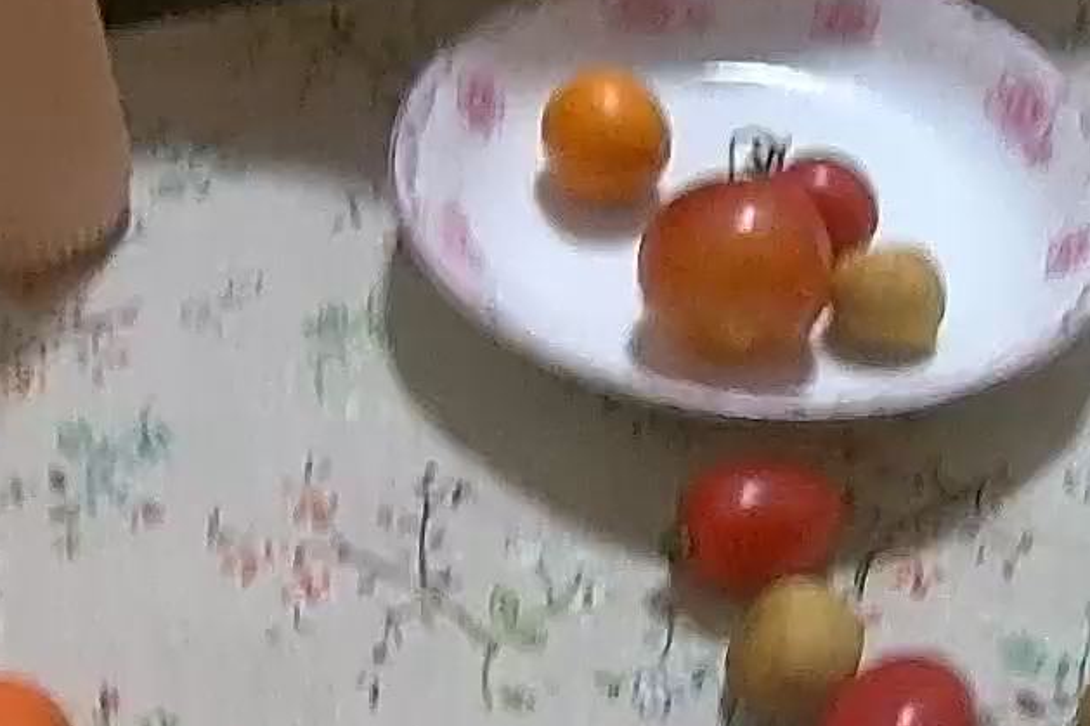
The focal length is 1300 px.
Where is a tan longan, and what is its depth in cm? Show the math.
Location: (886, 302)
Edges: (884, 366), (889, 245)
Size in pixels = √((889 - 884)² + (366 - 245)²) = 121 px
Real size ≈ 2.9 cm
Distance from the camera = focal length · real size / size in pixels = 1300 · 2.9 / 121 = 31.2 cm
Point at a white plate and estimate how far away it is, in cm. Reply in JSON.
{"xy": [1021, 338], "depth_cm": 28.4}
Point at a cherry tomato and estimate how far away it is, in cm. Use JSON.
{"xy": [834, 203], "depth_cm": 29.8}
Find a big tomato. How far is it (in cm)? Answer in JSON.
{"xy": [735, 269], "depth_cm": 26.9}
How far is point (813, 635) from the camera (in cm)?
23.6
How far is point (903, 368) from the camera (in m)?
0.295
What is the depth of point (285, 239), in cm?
31.9
